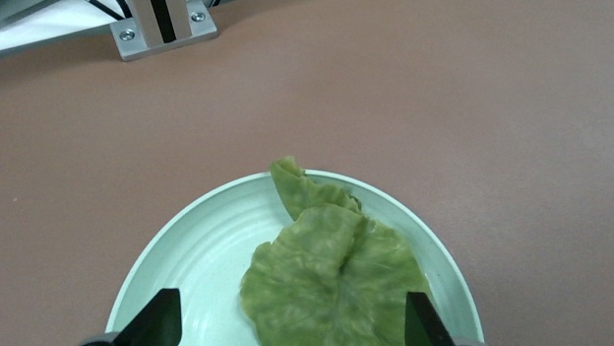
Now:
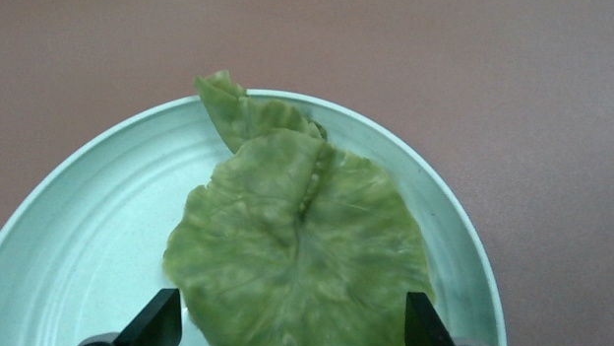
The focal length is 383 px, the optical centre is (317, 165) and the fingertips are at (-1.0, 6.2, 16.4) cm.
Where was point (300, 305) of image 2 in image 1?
[339, 338]
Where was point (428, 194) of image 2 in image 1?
[436, 260]
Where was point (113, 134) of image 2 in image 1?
[205, 200]
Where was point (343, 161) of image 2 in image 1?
[374, 228]
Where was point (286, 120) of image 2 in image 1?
[335, 198]
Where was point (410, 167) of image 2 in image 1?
[424, 238]
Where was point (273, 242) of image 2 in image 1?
[320, 289]
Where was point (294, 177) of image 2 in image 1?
[339, 242]
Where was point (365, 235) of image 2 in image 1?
[388, 287]
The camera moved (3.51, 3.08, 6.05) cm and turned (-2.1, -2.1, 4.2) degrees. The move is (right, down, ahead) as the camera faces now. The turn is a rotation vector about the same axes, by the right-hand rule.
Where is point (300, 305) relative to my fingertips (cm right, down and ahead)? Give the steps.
In image 1: (339, 338)
Lens distortion: small
With the camera's turn undone = (339, 338) rotated by (2.1, 2.1, -4.2) degrees = (365, 319)
Disparity in x = 365 − 300 = 65 px
Pixels from centre = 365 − 317 = 48 px
Depth = (focal length × move right − pixels from centre × move ahead) ÷ disparity = (383 × 3.51 − 48 × 6.05) ÷ 65 = (1344.33 − 290.4) ÷ 65 = 1053.93 ÷ 65 = 16.2 cm
Right of the camera = (x − centre x) × depth ÷ focal length = (300 − 317) × 16.2 ÷ 383 = -0.7 cm
Down from the camera = (y − centre y) × depth ÷ focal length = (305 − 165) × 16.2 ÷ 383 = 5.9 cm
From the fingertips = (right, down, depth) − fingertips = (-0.7, 5.9, 16.2) − (-1.0, 6.2, 16.4) = (0.3, -0.3, -0.2) cm
Between the fingers? yes
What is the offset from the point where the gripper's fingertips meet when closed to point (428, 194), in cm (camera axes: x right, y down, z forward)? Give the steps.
In image 1: (436, 260)
Lens distortion: small
With the camera's turn undone = (436, 260) rotated by (2.1, 2.1, -4.2) degrees = (457, 237)
Disparity in y = 237 − 194 = 43 px
Pixels from centre = 237 − 165 = 72 px
Depth = (focal length × move down − pixels from centre × move ahead) ÷ disparity = (383 × 3.08 − 72 × 6.05) ÷ 43 = (1179.64 − 435.6) ÷ 43 = 744.04 ÷ 43 = 17.3 cm
Right of the camera = (x − centre x) × depth ÷ focal length = (428 − 317) × 17.3 ÷ 383 = 5.0 cm
Down from the camera = (y − centre y) × depth ÷ focal length = (194 − 165) × 17.3 ÷ 383 = 1.3 cm
From the fingertips = (right, down, depth) − fingertips = (5.0, 1.3, 17.3) − (-1.0, 6.2, 16.4) = (6.0, -4.9, 0.9) cm
Between the fingers? no
